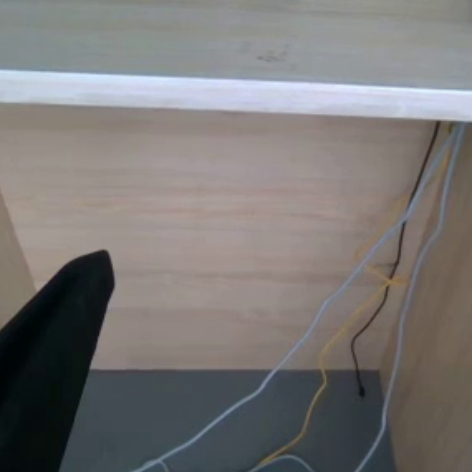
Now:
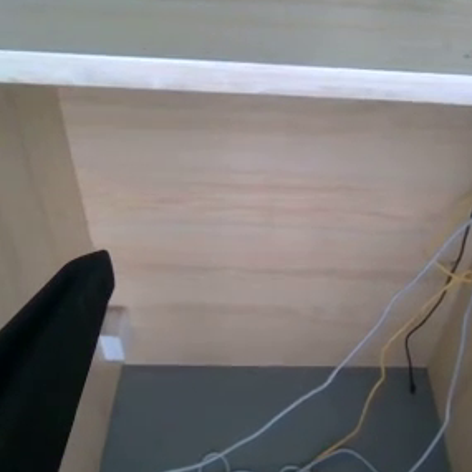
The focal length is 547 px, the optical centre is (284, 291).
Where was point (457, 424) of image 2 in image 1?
[402, 428]
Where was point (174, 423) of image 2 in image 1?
[116, 428]
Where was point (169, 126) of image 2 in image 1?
[85, 128]
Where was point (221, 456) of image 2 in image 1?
[158, 462]
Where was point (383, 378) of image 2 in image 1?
[326, 381]
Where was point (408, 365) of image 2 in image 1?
[354, 368]
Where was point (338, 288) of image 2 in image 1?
[278, 292]
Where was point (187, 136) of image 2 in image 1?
[105, 138]
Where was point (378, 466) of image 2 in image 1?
out of view
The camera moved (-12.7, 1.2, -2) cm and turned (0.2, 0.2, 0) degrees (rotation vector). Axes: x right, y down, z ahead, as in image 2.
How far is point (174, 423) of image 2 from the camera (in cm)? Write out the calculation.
Match in image 1: (116, 428)
Lens distortion: small
With the camera's turn undone = (116, 428) rotated by (-0.2, -0.2, 0) degrees = (114, 430)
Parallax in x = 114 - 174 = -60 px
Pixels from centre = 114 - 284 = -170 px
Depth = (focal length * move right - pixels from centre * move ahead) / parallax = (547 * (-12.7) - (-170) * (-2)) / (-60) = (-6946.9 - 340) / (-60) = -7286.9 / (-60) = 121.4 cm
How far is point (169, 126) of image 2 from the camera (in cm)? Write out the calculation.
Match in image 1: (85, 128)
Lens distortion: small
With the camera's turn undone = (85, 128) rotated by (-0.2, -0.2, 0) degrees = (83, 130)
Parallax in x = 83 - 169 = -86 px
Pixels from centre = 83 - 284 = -201 px
Depth = (focal length * move right - pixels from centre * move ahead) / parallax = (547 * (-12.7) - (-201) * (-2)) / (-86) = (-6946.9 - 402) / (-86) = -7348.9 / (-86) = 85.5 cm
